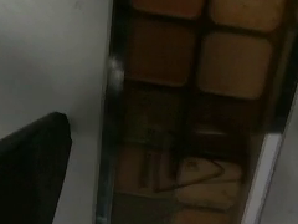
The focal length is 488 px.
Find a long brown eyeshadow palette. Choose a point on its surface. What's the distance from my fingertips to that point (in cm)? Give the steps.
Where the fingertips would meet: pixel (190, 126), depth: about 14.9 cm
Long brown eyeshadow palette: pixel (211, 14), depth: about 12.8 cm
Ahead = object depth - fingertip depth = 12.8 - 14.9 = -2.1 cm
Right of the fingertips: about 0.6 cm
Down from the fingertips: about -3.2 cm
Distance = sqrt(ahead^2 + right^2 + down^2) = sqrt((-2.1)^2 + 0.6^2 + (-3.2)^2) = 3.9 cm
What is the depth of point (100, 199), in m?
0.159
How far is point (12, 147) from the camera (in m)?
0.111
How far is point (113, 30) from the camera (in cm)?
13.1
